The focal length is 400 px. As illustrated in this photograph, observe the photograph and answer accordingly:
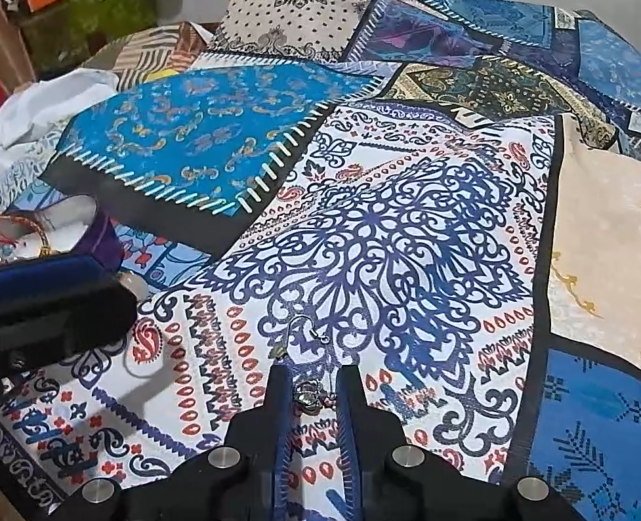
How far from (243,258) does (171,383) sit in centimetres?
5.6

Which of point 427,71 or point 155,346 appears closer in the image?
point 155,346

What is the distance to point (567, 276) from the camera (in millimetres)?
156

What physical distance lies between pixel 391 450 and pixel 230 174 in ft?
0.698

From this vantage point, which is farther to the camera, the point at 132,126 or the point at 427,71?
the point at 427,71

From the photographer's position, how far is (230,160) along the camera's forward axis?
0.860 ft

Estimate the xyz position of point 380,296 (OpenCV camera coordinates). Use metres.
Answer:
(0.021, 0.012, 0.140)

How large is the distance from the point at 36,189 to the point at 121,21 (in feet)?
4.846

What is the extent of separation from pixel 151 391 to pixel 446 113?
26.9 cm

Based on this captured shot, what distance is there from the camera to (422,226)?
6.16 inches

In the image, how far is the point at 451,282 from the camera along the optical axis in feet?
0.484

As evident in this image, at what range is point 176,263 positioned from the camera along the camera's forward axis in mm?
208

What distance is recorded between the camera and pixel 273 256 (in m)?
0.154

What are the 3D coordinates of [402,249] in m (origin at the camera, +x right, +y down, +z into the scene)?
(0.031, -0.004, 0.150)

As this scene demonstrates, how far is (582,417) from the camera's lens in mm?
104

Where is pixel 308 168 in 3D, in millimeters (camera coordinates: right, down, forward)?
(-8, -58, 253)

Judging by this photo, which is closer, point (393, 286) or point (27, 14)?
point (393, 286)

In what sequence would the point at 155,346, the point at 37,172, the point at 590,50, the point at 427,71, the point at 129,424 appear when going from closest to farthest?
the point at 129,424 → the point at 155,346 → the point at 37,172 → the point at 427,71 → the point at 590,50

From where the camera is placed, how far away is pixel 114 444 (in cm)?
10.6

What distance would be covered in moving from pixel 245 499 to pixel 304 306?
0.260 feet

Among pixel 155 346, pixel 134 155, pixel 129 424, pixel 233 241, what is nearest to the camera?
pixel 129 424

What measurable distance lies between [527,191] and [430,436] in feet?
0.440

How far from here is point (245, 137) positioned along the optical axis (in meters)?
0.271
